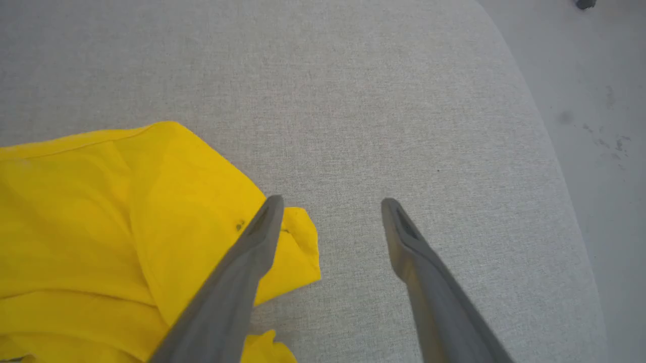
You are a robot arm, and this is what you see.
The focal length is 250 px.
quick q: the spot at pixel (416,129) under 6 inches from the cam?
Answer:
No
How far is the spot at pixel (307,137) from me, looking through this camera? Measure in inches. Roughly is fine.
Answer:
Roughly 8 inches.
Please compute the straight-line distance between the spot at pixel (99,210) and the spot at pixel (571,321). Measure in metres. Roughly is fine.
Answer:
Straight line: 0.37 metres.
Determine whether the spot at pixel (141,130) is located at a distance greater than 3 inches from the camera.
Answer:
Yes
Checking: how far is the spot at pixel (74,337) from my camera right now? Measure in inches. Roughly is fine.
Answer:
Around 4 inches.
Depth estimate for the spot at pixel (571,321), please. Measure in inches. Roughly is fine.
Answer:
The camera is 8 inches from the spot at pixel (571,321).
